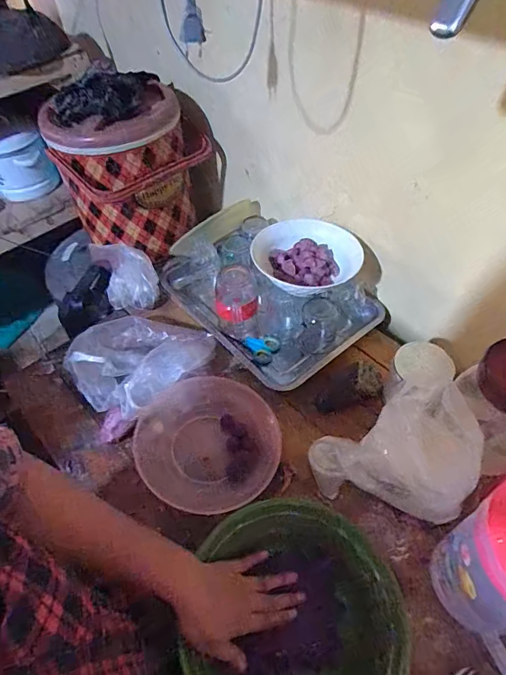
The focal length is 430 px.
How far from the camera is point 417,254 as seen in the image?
2.478 feet

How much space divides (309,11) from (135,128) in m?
0.365

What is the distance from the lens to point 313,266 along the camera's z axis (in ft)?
2.440

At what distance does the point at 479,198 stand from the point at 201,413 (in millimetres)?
549

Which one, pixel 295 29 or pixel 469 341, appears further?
pixel 469 341

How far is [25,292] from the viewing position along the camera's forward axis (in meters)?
1.438

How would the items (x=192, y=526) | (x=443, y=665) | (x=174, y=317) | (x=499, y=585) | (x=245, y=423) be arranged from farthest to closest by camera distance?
(x=174, y=317), (x=245, y=423), (x=192, y=526), (x=443, y=665), (x=499, y=585)

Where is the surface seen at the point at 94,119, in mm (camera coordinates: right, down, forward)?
(-319, -438, 857)

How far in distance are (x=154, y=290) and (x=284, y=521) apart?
20.34 inches

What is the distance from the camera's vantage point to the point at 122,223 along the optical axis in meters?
0.925

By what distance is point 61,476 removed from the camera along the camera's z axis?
44.0 centimetres

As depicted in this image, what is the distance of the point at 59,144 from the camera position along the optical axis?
0.821 metres

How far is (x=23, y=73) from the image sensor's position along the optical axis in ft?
3.379

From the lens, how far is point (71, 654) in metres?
0.244

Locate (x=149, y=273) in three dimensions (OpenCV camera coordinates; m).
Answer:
(-0.210, -0.129, 0.859)

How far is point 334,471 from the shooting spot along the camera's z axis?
580 mm

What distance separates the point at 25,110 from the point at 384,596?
4.276 ft

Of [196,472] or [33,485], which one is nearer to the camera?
[33,485]

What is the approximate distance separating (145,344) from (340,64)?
571 millimetres

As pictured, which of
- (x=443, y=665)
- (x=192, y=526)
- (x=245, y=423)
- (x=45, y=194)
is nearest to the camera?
(x=443, y=665)

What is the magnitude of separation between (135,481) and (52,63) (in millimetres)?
980

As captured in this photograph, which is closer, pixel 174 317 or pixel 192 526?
pixel 192 526

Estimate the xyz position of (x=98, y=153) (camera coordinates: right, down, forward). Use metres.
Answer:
(-0.299, -0.355, 0.822)
